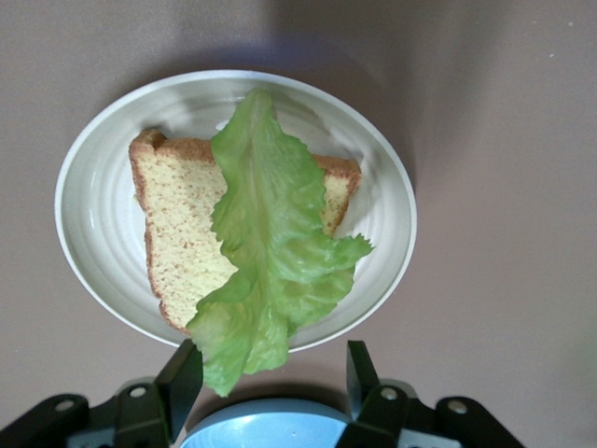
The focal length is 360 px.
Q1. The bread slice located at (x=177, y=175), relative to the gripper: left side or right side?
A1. left

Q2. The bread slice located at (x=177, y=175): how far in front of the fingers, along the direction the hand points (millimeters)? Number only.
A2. 26

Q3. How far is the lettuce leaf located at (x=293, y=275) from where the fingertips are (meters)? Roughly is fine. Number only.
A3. 0.04

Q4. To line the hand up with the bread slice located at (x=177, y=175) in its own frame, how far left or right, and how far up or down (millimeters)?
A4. 50 to the left / 83 up

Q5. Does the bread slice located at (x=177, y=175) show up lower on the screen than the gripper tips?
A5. no

